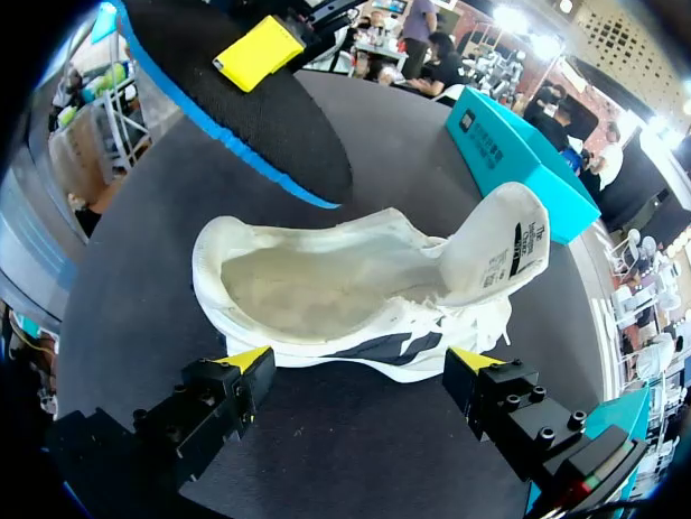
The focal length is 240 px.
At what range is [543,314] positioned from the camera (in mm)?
274

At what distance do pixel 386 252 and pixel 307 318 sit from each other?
0.268 feet

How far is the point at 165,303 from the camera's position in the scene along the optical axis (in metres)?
0.19

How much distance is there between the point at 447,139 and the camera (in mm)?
485

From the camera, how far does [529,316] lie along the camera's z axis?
26.6 cm

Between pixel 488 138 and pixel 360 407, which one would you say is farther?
pixel 488 138

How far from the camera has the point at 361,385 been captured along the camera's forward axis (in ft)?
0.62

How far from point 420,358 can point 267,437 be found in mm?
147

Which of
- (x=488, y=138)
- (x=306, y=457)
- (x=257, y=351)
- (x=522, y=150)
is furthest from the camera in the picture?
(x=488, y=138)

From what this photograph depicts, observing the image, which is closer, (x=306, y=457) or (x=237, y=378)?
(x=237, y=378)

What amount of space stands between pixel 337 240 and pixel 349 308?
6.3 centimetres

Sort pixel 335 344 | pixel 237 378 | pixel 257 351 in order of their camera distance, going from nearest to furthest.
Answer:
pixel 237 378 → pixel 257 351 → pixel 335 344

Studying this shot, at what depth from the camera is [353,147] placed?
1.216 ft

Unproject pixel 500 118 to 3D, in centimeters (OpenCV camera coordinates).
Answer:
(29.1, -27.6, 32.1)

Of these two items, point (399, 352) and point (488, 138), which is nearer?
point (399, 352)

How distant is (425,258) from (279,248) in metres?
0.10

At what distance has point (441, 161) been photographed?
41.5 cm

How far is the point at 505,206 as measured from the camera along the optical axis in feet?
0.36

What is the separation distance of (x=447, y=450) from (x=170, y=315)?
305 mm

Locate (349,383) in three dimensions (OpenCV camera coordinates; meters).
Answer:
(0.003, 0.110, 0.189)

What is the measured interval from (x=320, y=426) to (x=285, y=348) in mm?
101

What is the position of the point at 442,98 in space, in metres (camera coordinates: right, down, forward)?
(0.684, -1.185, 1.317)

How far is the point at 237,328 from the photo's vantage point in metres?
0.12
